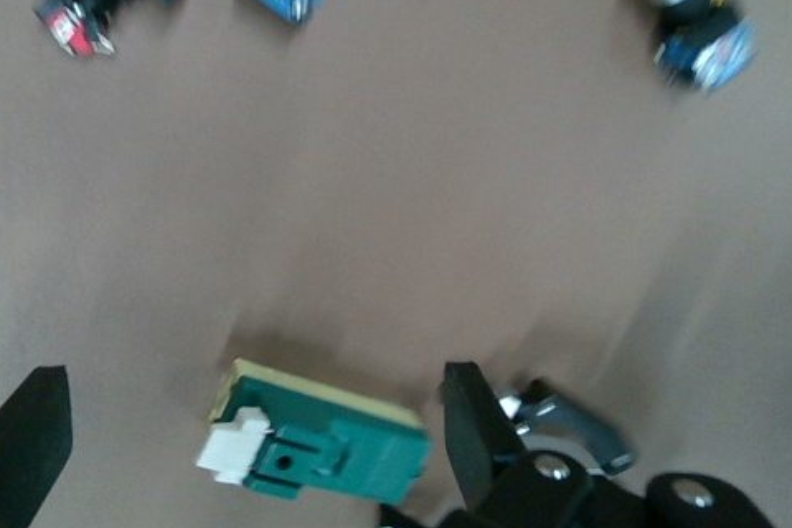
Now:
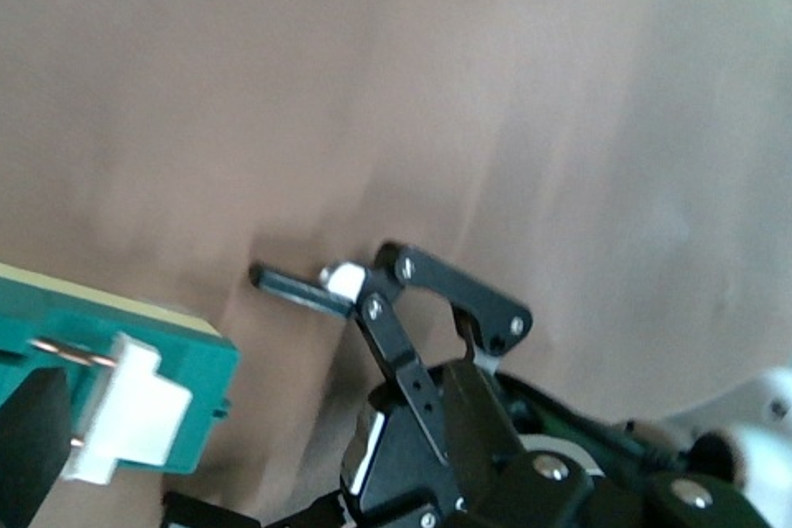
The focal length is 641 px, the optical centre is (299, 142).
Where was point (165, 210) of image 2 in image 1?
[392, 350]
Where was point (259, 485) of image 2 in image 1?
[436, 508]
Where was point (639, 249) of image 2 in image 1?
[786, 379]
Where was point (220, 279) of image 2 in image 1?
[422, 387]
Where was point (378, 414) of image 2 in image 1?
hidden
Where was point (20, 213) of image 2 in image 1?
[314, 352]
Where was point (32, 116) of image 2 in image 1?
[323, 303]
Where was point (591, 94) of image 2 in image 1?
[741, 260]
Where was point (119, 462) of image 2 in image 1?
[359, 496]
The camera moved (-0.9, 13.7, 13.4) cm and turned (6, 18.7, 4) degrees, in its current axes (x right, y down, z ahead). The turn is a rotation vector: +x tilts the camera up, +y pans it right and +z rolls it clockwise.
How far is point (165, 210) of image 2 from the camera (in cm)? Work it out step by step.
Same point in image 1: (392, 350)
Lens distortion: small
Without the rotation = (392, 350) rotated by (-6, -18.7, -4) degrees = (198, 428)
Disparity in y = 428 - 210 = 218 px
Pixels from centre = 428 - 142 = 286 px
Depth = (focal length * move down - pixels from centre * move ahead) / disparity = (641 * 13.7 - 286 * 13.4) / 218 = (8781.7 - 3832.4) / 218 = 4949.3 / 218 = 22.7 cm
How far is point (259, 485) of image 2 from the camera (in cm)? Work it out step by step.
Same point in image 1: (436, 508)
Lens distortion: small
Without the rotation = (436, 508) rotated by (-6, -18.7, -4) degrees = (255, 589)
Disparity in y = 589 - 485 = 104 px
Pixels from centre = 589 - 142 = 447 px
Depth = (focal length * move down - pixels from centre * move ahead) / disparity = (641 * 13.7 - 447 * 13.4) / 104 = (8781.7 - 5989.8) / 104 = 2791.9 / 104 = 26.8 cm
